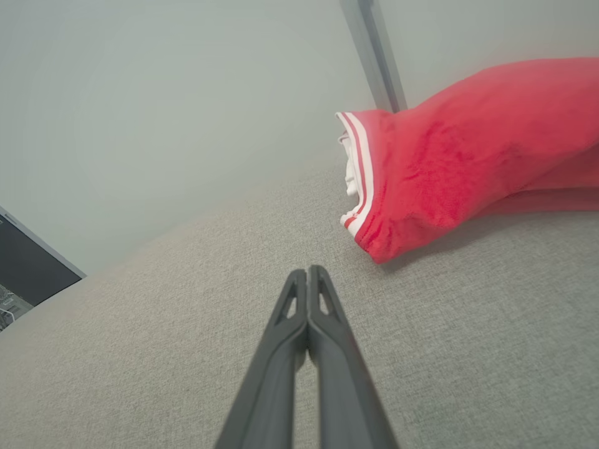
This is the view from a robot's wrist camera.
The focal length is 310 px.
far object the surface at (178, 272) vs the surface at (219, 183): The surface at (219, 183).
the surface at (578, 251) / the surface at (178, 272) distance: 13.7in.
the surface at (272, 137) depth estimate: 28.0in.
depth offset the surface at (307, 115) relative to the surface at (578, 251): 20.6in.
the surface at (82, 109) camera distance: 24.9in.
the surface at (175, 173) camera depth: 29.0in.
